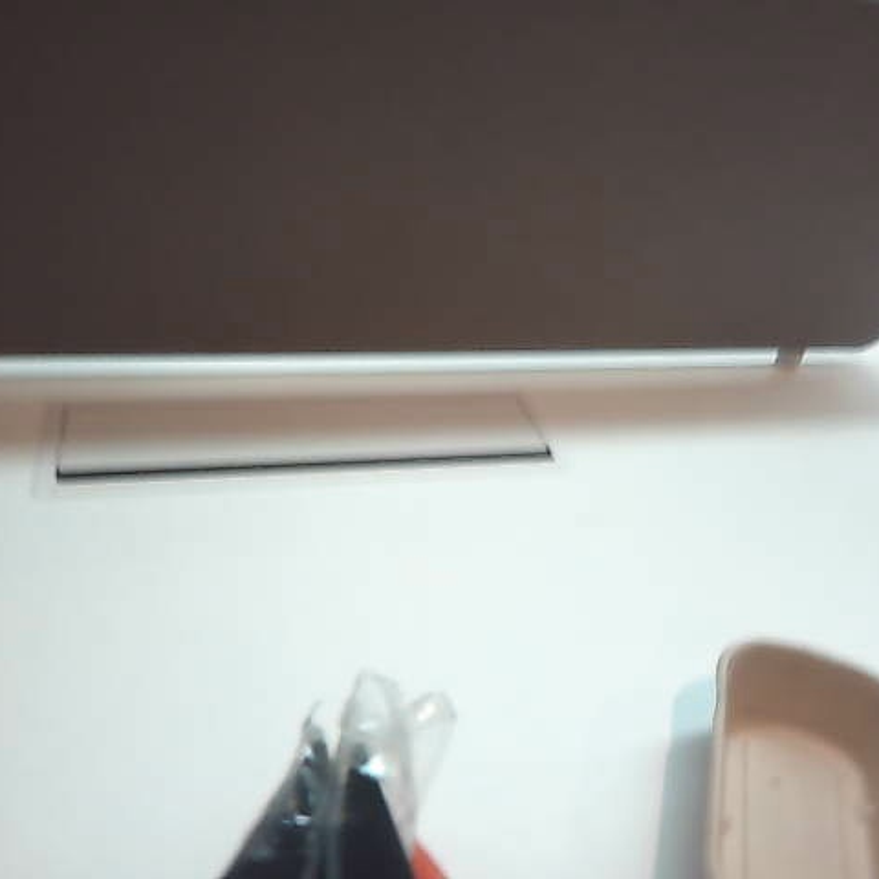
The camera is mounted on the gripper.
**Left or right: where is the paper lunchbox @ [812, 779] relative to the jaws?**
Right.

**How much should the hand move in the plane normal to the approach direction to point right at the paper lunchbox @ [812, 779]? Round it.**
9in right and 12in down.

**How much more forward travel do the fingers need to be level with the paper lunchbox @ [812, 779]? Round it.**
Roughly 10in.

